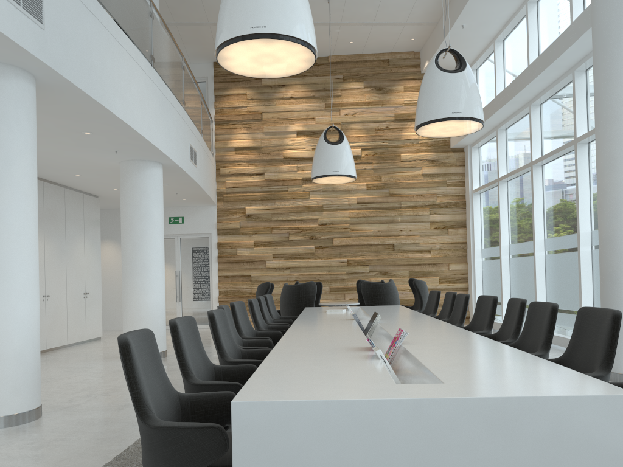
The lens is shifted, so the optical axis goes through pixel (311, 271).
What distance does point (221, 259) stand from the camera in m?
13.5

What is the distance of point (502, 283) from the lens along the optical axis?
36.8ft

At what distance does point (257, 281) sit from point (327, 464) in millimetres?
11496

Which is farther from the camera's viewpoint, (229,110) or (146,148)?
(229,110)

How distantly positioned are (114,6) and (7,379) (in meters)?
4.36

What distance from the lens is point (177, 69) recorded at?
29.9 feet

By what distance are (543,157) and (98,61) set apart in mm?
7141

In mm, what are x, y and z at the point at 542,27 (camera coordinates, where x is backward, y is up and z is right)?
(-9485, 4277, 4069)

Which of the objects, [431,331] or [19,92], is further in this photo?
[19,92]

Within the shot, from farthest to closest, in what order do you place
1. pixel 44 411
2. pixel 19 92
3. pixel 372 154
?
pixel 372 154 > pixel 44 411 > pixel 19 92

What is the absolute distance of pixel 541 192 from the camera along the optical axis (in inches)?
380

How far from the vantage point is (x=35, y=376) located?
4.80 meters

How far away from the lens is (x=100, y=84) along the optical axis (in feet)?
18.7

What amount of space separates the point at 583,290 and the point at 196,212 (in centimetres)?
904

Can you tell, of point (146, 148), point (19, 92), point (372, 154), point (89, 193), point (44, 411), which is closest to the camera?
point (19, 92)

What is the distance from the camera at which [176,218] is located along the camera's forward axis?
1360cm

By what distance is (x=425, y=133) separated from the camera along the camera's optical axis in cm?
718

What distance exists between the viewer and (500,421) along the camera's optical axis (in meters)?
1.99

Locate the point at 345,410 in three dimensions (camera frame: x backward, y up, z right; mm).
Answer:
(-2006, -518, 128)

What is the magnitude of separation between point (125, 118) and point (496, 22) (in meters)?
7.87

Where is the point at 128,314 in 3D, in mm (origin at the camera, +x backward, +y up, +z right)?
(-8336, -677, -2825)

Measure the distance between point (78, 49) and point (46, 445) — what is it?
3.67 m
